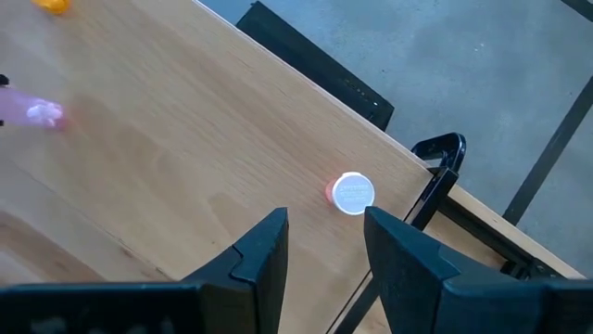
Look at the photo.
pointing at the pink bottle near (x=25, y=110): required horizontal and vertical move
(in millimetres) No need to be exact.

235 mm left and 14 mm up

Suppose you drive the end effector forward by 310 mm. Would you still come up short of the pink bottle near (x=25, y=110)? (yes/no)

No

